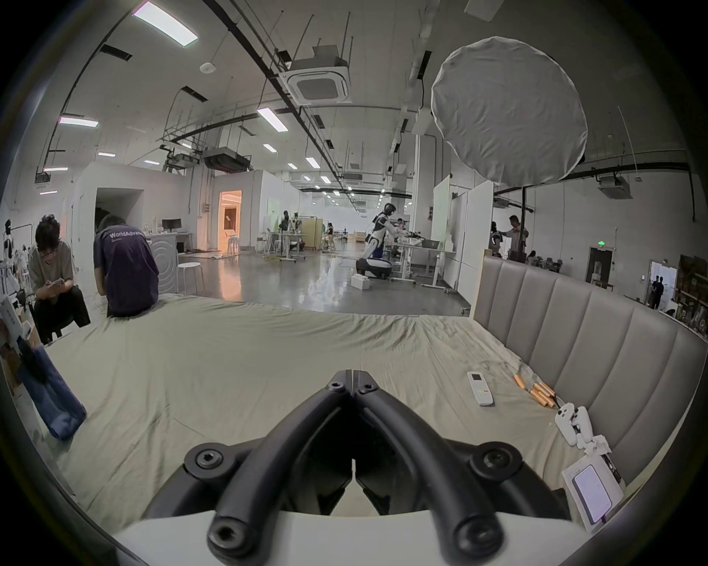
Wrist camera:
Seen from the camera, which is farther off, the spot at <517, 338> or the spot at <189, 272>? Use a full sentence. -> Of the spot at <517, 338> and the spot at <189, 272>, the more distant from the viewpoint is the spot at <189, 272>.
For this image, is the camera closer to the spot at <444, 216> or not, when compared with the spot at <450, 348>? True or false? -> false
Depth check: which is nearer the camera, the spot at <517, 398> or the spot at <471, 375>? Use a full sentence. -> In this photo, of the spot at <517, 398> and the spot at <471, 375>, the one closer to the camera is the spot at <517, 398>.
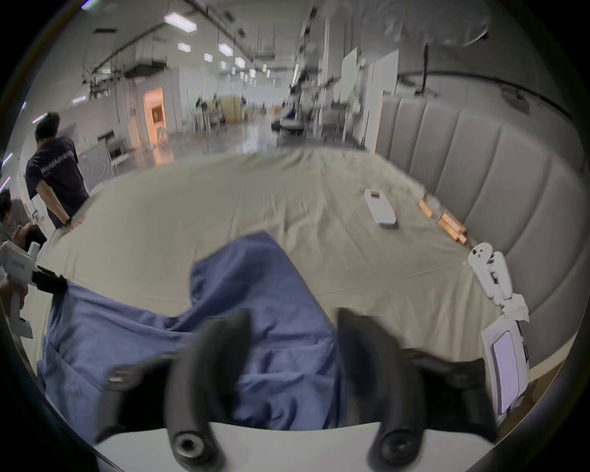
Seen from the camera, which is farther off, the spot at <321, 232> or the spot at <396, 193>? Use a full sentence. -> Of the spot at <321, 232> and the spot at <396, 193>, the more distant from the viewpoint is the spot at <396, 193>.
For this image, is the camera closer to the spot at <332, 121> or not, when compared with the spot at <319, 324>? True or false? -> false
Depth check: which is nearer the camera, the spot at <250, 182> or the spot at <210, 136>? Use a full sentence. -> In this photo, of the spot at <250, 182> and the spot at <210, 136>, the one closer to the camera is the spot at <250, 182>.
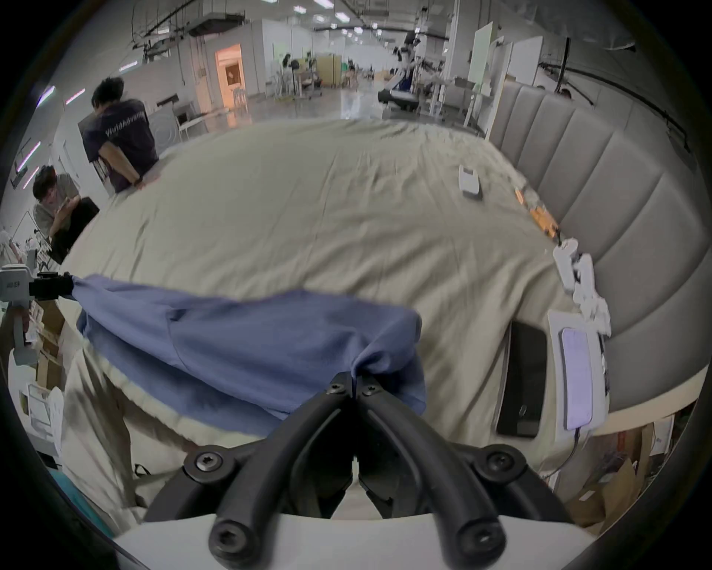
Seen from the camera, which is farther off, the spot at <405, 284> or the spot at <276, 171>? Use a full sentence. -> Of the spot at <405, 284> and the spot at <276, 171>, the more distant from the viewpoint is the spot at <276, 171>.
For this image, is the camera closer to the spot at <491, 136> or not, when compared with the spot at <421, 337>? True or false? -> false
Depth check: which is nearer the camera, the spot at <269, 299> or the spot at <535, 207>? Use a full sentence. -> In this photo, of the spot at <269, 299> and the spot at <535, 207>, the one closer to the camera is the spot at <269, 299>.
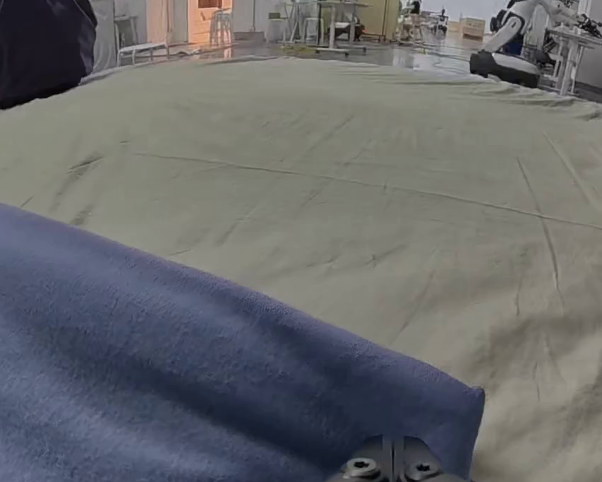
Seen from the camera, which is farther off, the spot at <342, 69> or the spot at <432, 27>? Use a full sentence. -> Of the spot at <342, 69> and the spot at <432, 27>, the more distant from the viewpoint is the spot at <432, 27>.
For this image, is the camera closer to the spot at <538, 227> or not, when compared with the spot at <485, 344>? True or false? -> false
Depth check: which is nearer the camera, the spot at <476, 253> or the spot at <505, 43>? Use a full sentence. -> In this photo, of the spot at <476, 253> and the spot at <505, 43>, the one closer to the camera is the spot at <476, 253>.
